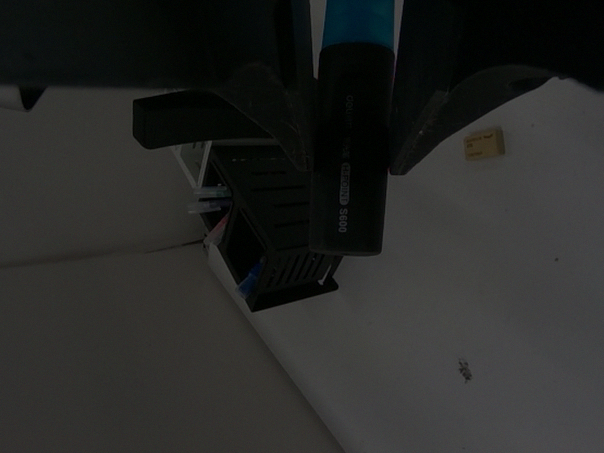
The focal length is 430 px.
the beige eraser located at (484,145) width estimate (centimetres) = 2.3
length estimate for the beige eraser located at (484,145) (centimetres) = 3.5
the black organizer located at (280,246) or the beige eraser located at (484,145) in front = beige eraser
